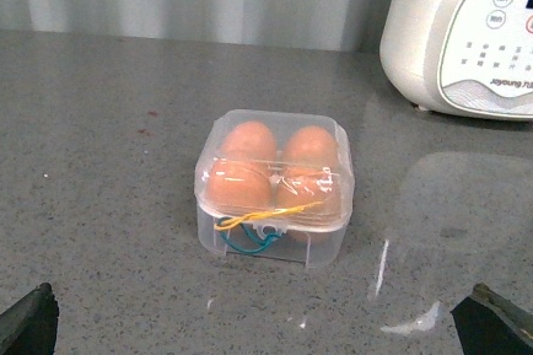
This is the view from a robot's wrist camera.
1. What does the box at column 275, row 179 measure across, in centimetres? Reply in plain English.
The true width of the box at column 275, row 179 is 9.9cm.
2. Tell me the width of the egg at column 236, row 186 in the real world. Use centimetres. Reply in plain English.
The span of the egg at column 236, row 186 from edge to edge is 4.0cm.
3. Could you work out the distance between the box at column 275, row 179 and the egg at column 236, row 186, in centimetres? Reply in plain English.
A string stretched from the box at column 275, row 179 to the egg at column 236, row 186 would measure 2.8cm.
